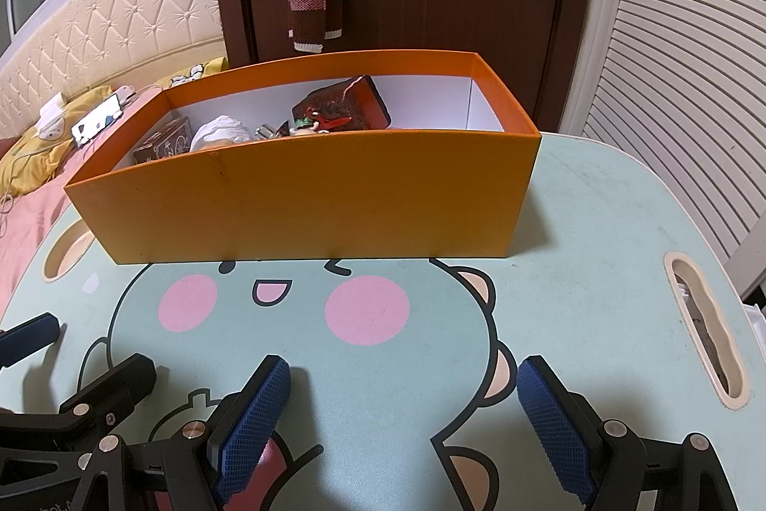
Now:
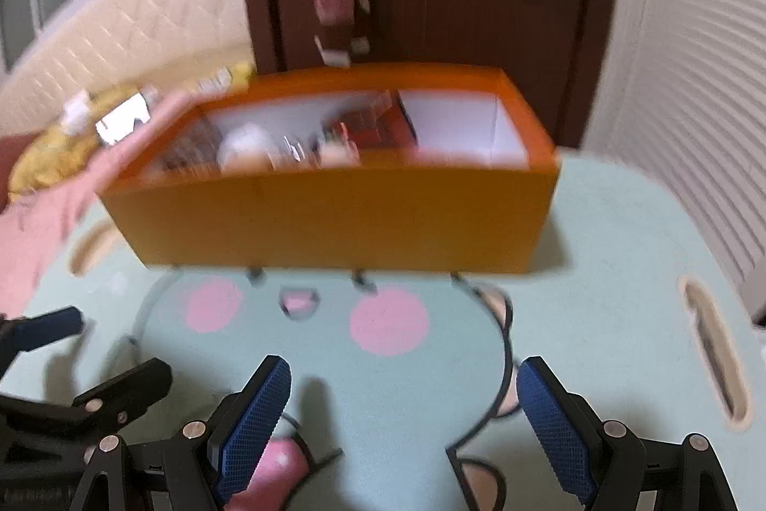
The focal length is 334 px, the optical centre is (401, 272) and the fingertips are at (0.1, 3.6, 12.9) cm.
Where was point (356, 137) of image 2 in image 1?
[328, 122]
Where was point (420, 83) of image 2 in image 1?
[393, 66]
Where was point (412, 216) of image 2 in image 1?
[384, 194]
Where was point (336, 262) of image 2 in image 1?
[310, 250]
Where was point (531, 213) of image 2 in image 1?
[510, 190]
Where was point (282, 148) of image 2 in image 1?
[253, 137]
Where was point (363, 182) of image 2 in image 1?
[335, 159]
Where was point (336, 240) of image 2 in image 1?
[307, 225]
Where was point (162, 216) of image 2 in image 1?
[128, 209]
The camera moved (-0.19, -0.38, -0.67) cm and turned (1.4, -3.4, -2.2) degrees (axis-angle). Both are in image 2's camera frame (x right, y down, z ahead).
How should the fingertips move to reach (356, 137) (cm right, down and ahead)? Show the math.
Same point in image 1: (328, 122)
Lens distortion: too large to triangulate
Depth by eye ~ 20.3 cm
Right of the camera ~ -2.9 cm
Down from the camera ~ -8.8 cm
From the fingertips = (right, down, depth) - fingertips = (-2.9, -8.8, 20.3) - (0.1, 3.6, 12.9) = (-3.0, -12.4, 7.4) cm
Between the fingers? no
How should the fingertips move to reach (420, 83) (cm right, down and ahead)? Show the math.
Same point in image 1: (393, 66)
Lens distortion: too large to triangulate
Depth by eye ~ 19.8 cm
Right of the camera ~ 1.3 cm
Down from the camera ~ -12.6 cm
From the fingertips = (right, down, depth) - fingertips = (1.3, -12.6, 19.8) - (0.1, 3.6, 12.9) = (1.2, -16.2, 6.9) cm
Between the fingers? no
